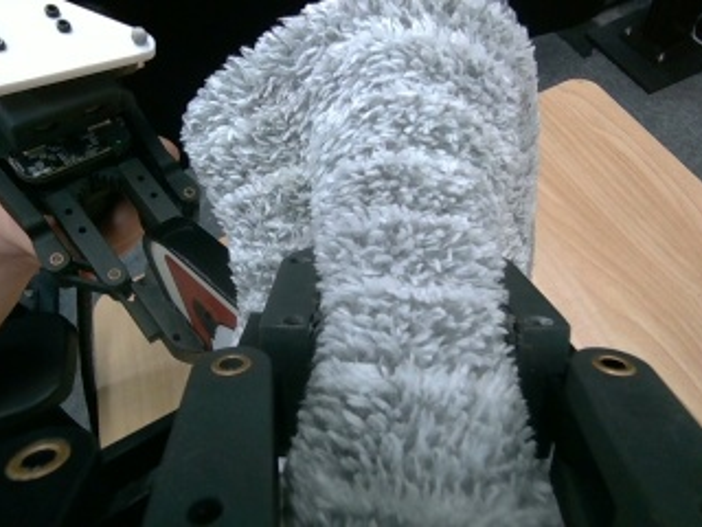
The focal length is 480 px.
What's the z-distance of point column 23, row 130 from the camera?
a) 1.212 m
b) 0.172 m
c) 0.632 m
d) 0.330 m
b)
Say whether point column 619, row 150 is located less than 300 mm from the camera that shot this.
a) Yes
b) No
b)
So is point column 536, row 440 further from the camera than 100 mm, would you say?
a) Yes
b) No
b)
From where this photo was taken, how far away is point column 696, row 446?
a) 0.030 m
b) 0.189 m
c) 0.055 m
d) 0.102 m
c)
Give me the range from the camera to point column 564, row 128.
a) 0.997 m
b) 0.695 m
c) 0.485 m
c)
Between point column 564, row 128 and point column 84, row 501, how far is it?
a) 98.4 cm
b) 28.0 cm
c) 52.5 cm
c)
